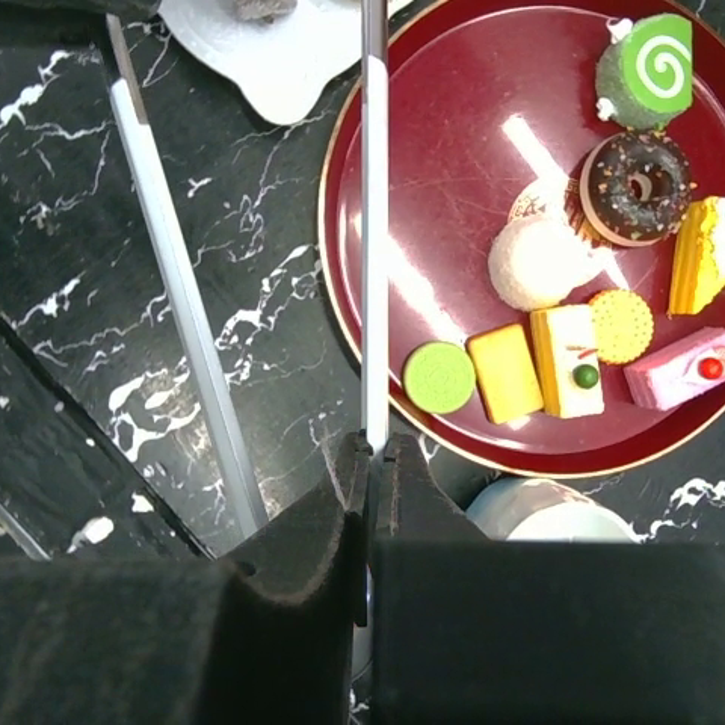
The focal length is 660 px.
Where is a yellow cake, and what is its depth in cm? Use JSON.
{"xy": [722, 237], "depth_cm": 39.2}
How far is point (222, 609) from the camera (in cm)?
3.6
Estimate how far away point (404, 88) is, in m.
0.391
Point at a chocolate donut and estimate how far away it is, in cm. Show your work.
Location: (633, 182)
Opposite edges: (635, 132), (635, 245)
Size in the image = 245 - 132 = 113 px
Physical size ≈ 6.6 cm
Depth = focal length · physical size / size in the image = 660 · 6.6 / 113 = 38.5 cm
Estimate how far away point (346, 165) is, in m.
0.386
